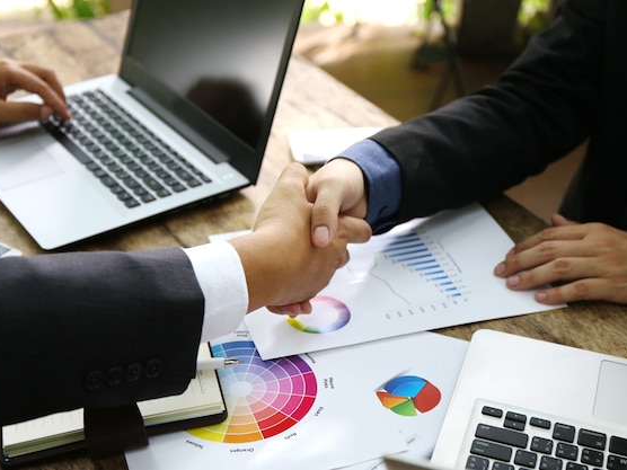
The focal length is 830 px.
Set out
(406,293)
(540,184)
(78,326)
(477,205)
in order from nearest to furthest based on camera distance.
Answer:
(78,326)
(406,293)
(477,205)
(540,184)

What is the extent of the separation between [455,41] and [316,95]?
2049 mm

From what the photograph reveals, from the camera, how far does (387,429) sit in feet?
2.69

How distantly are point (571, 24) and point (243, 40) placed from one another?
0.51 m

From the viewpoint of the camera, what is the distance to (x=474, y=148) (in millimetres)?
1173

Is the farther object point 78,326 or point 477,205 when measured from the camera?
point 477,205

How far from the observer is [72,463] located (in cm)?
78

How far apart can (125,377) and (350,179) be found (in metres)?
0.40

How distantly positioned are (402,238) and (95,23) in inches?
34.8

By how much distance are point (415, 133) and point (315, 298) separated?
0.30m

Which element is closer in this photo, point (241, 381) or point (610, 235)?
point (241, 381)

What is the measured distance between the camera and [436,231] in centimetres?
114

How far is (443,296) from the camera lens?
1.00 m

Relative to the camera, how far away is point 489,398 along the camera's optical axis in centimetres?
85

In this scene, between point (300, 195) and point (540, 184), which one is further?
point (540, 184)

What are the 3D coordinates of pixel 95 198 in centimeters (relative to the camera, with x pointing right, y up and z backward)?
(-30, 5, -113)

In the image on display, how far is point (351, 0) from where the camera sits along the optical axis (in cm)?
355

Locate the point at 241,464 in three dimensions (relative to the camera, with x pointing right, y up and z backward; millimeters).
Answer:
(-67, -216, -777)

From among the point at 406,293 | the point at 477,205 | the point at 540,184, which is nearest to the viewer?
the point at 406,293

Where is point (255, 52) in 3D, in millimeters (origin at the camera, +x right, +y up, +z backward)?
(-82, 258, -1170)

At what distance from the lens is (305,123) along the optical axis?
1.37 m

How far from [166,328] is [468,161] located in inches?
21.2

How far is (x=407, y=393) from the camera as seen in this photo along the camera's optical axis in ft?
2.83
